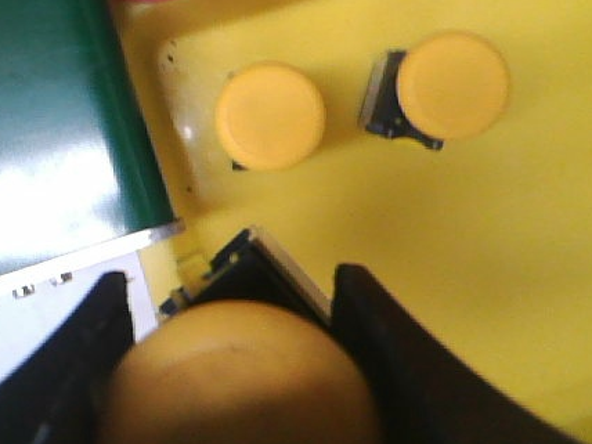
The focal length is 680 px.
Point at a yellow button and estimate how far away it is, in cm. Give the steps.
Position in the image: (269, 109)
Opposite edges: (215, 116), (324, 116)
Size in pixels = 324 - 215 = 109 px
Actual size ~ 3.6 cm
Distance = focal length * actual size / size in pixels = 680 * 3.6 / 109 = 22.5 cm
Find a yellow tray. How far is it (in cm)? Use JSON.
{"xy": [524, 241], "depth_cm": 30.1}
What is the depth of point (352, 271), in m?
0.111
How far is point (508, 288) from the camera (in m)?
0.301
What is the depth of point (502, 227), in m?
0.301
